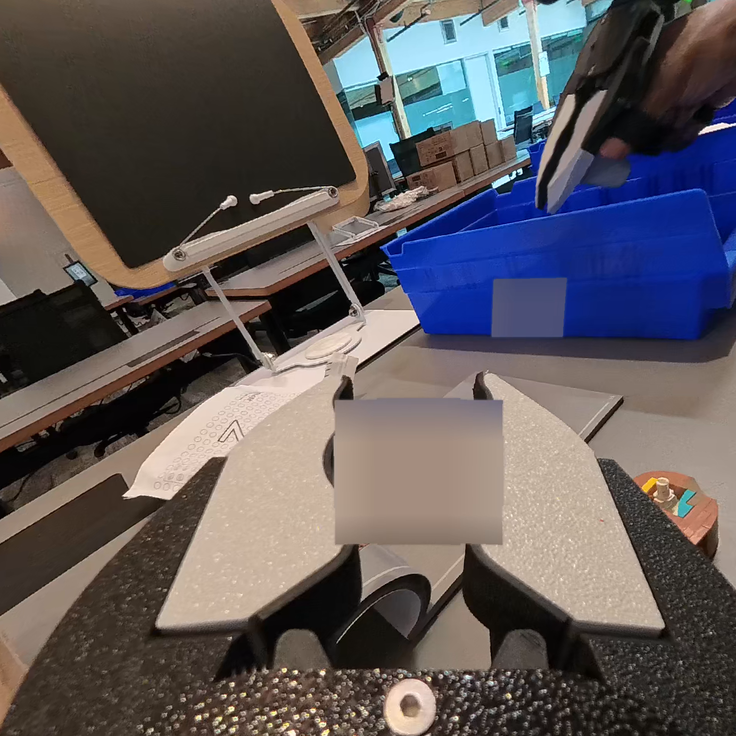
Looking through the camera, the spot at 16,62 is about forty-six centimetres away.
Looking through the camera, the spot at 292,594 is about six centimetres away.
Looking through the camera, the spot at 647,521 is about seven centimetres away.
